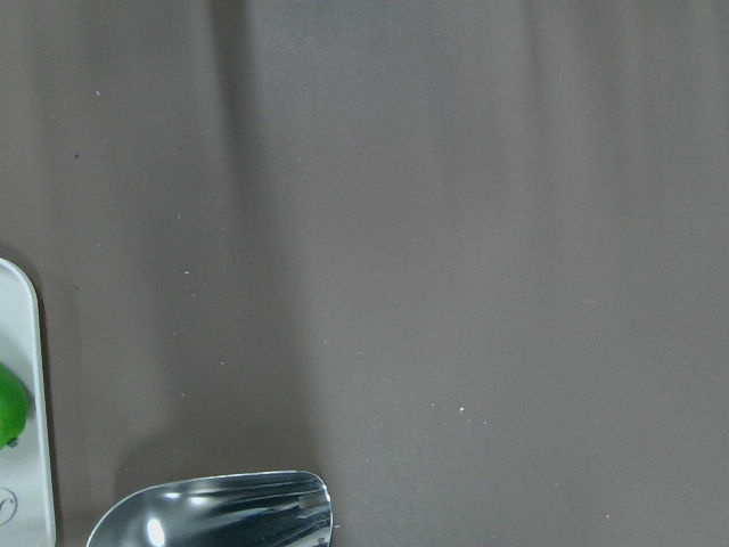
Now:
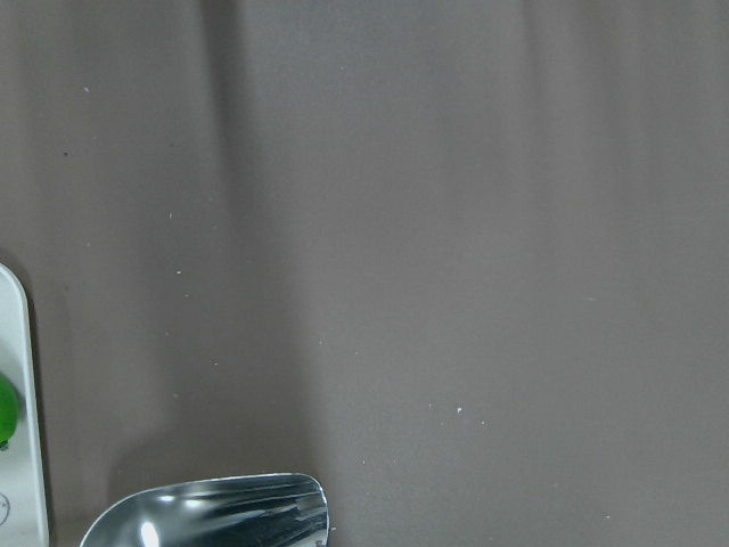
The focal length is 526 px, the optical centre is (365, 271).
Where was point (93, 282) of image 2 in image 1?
[102, 281]
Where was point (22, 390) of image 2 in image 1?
[31, 388]
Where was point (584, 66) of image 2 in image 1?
[585, 73]
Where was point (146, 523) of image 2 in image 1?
[152, 520]
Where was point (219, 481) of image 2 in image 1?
[224, 479]
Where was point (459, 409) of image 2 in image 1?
[461, 409]
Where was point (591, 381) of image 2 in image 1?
[592, 382]
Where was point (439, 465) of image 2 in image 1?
[441, 464]
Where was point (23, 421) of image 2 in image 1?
[32, 418]
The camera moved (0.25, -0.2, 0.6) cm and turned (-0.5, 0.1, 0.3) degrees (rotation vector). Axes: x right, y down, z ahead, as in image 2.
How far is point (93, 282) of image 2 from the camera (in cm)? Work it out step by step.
In image 1: (102, 281)
Lens distortion: small
Without the rotation = (102, 281) rotated by (0.5, -0.1, -0.3) degrees = (101, 278)
Disparity in x = 101 - 93 = 8 px, too small to triangulate
Depth by eye ~ 34.4 cm
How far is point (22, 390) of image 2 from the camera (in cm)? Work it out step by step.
In image 1: (31, 388)
Lens distortion: small
Without the rotation = (31, 388) rotated by (0.5, -0.1, -0.3) degrees = (31, 385)
Disparity in x = 31 - 22 = 9 px, too small to triangulate
Depth by eye ~ 34.4 cm
